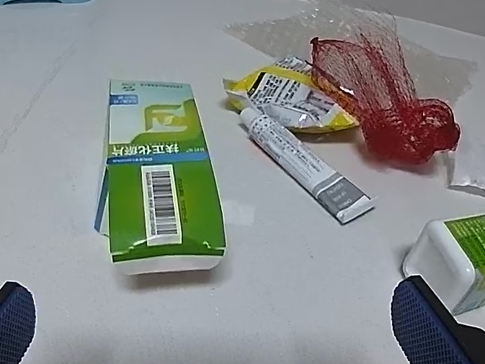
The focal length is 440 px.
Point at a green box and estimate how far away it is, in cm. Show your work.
Position in the image: (161, 214)
Endpoints: (102, 178), (212, 171)
Span in the image = sqrt((212 - 102)^2 + (178 - 171)^2) = 110 px
Physical span: about 4.9 cm
Distance from the camera = focal length * physical span / span in the image = 440 * 4.9 / 110 = 19.6 cm
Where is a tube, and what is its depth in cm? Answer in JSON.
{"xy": [336, 194], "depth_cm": 25.3}
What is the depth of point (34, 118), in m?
0.302
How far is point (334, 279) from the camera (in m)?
0.213
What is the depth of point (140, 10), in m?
0.484
